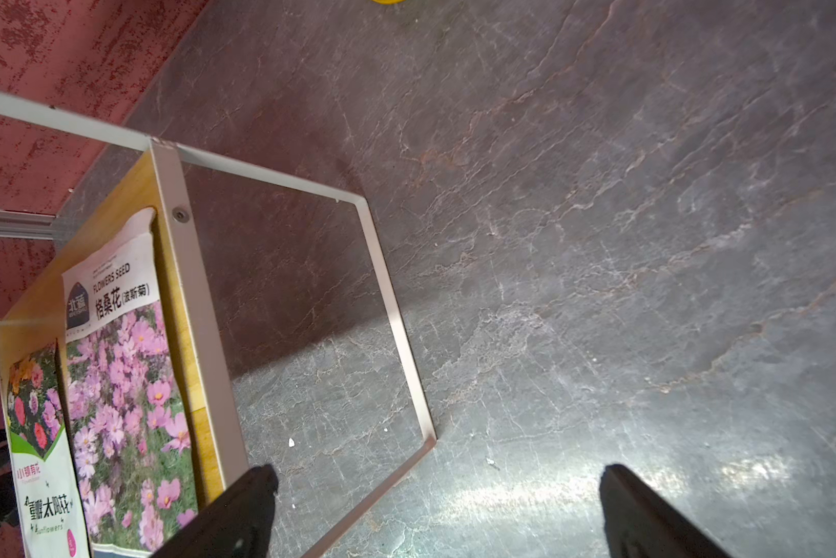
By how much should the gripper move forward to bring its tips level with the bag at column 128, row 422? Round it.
approx. 0.06 m

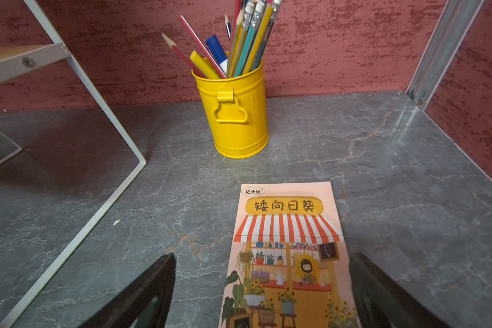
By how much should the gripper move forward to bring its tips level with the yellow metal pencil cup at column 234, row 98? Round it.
approx. 0.16 m

